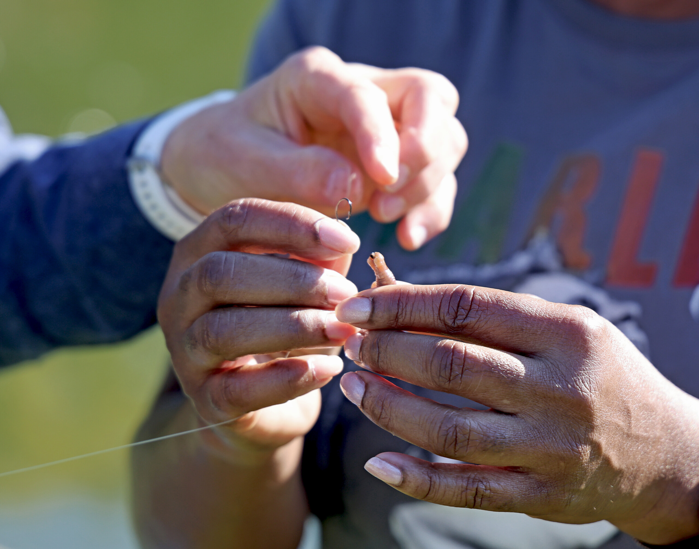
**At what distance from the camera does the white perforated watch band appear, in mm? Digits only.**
307

